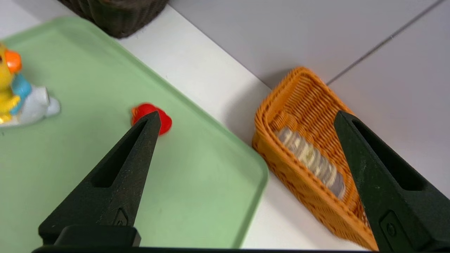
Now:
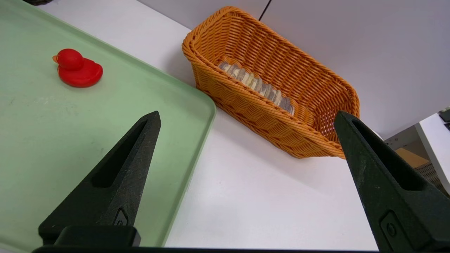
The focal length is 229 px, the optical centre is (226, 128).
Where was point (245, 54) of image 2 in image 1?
[303, 113]
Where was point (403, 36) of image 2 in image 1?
out of view
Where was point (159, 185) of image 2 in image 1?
out of view
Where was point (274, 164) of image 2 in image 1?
[315, 243]
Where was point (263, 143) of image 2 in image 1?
[307, 216]
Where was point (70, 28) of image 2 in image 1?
[147, 69]
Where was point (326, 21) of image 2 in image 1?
[400, 104]
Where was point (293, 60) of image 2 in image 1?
hidden
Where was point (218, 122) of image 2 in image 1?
[268, 187]
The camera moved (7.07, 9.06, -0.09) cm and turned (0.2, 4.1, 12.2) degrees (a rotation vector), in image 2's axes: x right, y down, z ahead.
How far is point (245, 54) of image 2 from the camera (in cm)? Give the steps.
Match in image 1: (303, 113)
Lens distortion: small
Without the rotation = (303, 113) rotated by (-0.2, -4.1, -12.2) degrees = (281, 100)
Parallax in y = 100 - 54 = 46 px
Pixels from centre = 100 - 128 = -28 px
Depth = (focal length * move down - pixels from centre * move ahead) / parallax = (229 * 9.06 - (-28) * (-0.09)) / 46 = (2074.74 - 2.52) / 46 = 2072.22 / 46 = 45.0 cm
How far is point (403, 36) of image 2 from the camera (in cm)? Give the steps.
Match in image 1: out of view, so can't triangulate
Estimated depth ≈ 37.9 cm
